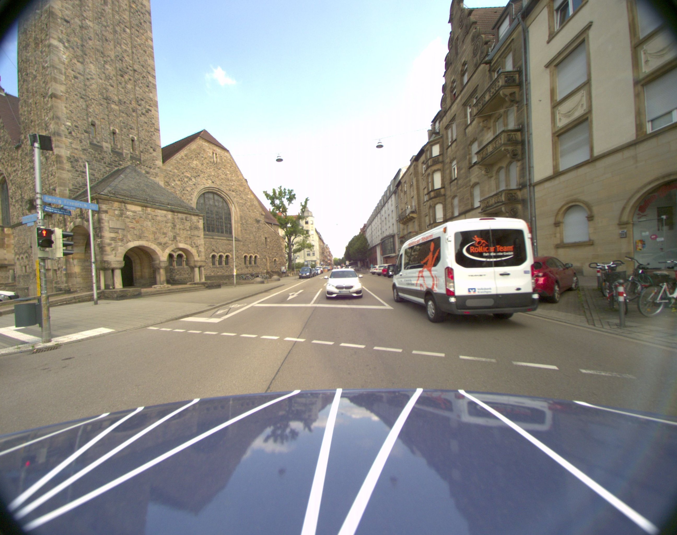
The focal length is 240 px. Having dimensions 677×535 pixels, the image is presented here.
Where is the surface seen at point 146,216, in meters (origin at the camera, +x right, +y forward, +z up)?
(-14.13, 17.39, 3.92)

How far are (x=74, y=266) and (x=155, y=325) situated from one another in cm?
1634

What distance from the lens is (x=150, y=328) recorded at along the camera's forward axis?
8175mm

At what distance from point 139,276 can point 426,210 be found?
1262 inches

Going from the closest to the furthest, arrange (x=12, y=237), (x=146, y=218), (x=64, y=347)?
1. (x=64, y=347)
2. (x=146, y=218)
3. (x=12, y=237)

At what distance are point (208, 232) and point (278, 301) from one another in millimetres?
22763

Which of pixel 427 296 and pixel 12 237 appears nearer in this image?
pixel 427 296

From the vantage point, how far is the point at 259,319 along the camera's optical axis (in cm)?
860

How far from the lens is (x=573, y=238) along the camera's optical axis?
39.4 feet

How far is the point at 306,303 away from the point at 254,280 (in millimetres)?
21658

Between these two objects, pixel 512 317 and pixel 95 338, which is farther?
pixel 95 338

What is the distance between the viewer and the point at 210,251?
2977cm

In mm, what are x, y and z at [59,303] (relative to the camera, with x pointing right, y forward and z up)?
(-15621, 13262, -1882)

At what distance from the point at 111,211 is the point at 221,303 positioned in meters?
10.7

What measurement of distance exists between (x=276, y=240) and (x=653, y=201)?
1629 inches

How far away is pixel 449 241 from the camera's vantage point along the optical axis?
16.4ft

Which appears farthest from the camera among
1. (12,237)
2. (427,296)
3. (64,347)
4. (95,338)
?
(12,237)

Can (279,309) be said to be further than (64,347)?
Yes

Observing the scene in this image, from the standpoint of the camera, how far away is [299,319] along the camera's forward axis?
7952mm

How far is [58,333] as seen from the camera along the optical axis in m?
8.04

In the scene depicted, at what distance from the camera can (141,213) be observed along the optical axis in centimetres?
1713

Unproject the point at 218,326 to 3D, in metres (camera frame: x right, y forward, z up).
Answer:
(-4.04, 7.92, -1.87)

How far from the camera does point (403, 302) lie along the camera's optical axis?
28.3 ft
